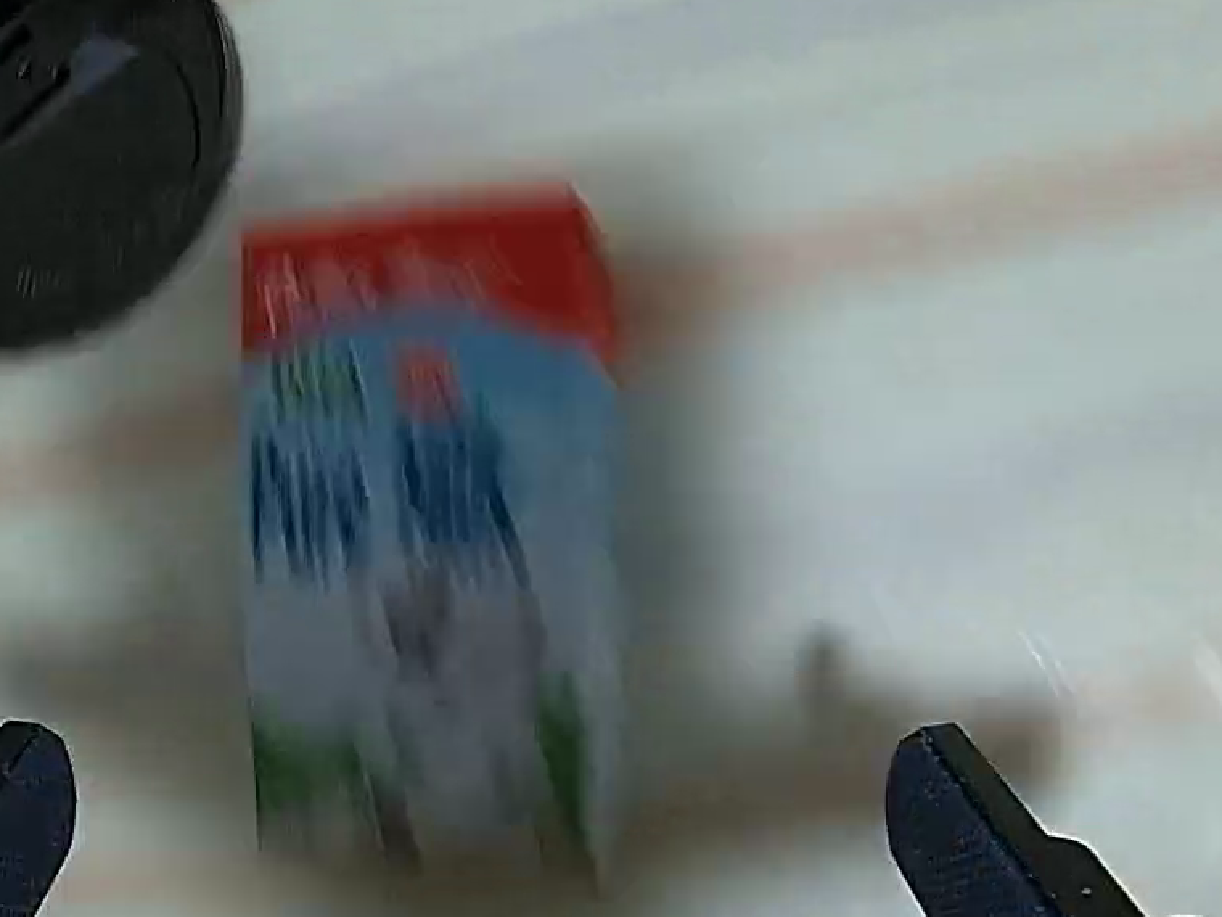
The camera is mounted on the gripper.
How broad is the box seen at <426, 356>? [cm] 5.1
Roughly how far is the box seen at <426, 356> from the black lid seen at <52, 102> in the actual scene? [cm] 11.9
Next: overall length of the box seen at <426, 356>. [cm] 9.1
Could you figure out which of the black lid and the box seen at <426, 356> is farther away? black lid
